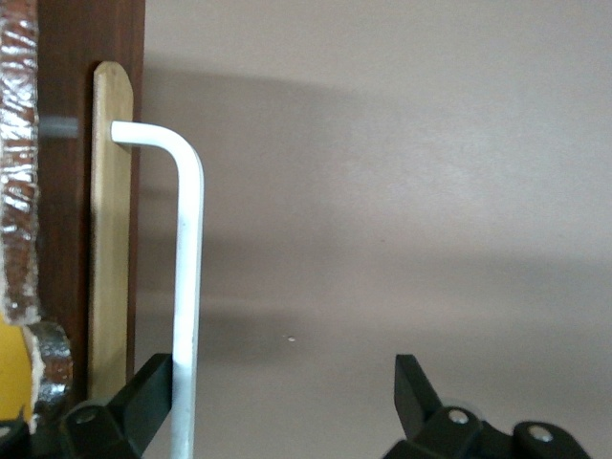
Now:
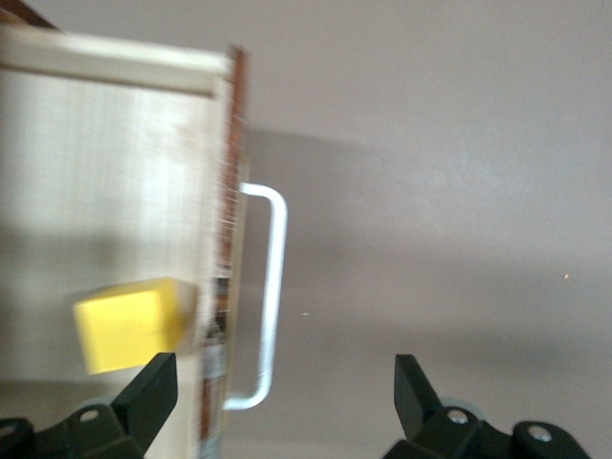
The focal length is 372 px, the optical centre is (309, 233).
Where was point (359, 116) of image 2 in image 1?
[361, 48]
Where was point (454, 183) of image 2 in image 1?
[502, 144]
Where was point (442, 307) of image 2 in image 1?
[486, 324]
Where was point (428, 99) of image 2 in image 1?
[463, 22]
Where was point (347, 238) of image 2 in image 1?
[348, 229]
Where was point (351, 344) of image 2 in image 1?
[357, 380]
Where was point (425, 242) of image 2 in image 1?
[460, 232]
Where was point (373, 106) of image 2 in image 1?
[382, 34]
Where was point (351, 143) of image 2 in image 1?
[350, 90]
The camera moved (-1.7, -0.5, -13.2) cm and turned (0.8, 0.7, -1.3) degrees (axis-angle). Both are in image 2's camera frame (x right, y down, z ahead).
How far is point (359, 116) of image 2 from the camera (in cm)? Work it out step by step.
Same point in image 1: (361, 48)
Lens distortion: small
Corrected for the turn = (361, 48) rotated by (-0.8, -0.7, 1.3) degrees = (360, 56)
Parallax in y = 56 - 116 = -60 px
Pixels from centre = 56 - 233 = -177 px
Depth = (focal length · move down - pixels from centre · move ahead) / parallax = (372 · (-0.5) - (-177) · (-13.2)) / (-60) = (-186 - 2336.4) / (-60) = -2522.4 / (-60) = 42.0 cm
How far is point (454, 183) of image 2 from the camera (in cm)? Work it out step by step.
Same point in image 1: (502, 144)
Lens distortion: small
Corrected for the turn = (502, 144) rotated by (-0.8, -0.7, 1.3) degrees = (498, 154)
Parallax in x = 498 - 454 = 44 px
Pixels from centre = 498 - 309 = 189 px
Depth = (focal length · move right - pixels from centre · move ahead) / parallax = (372 · (-1.7) - 189 · (-13.2)) / 44 = (-632.4 - (-2494.8)) / 44 = 1862.4 / 44 = 42.3 cm
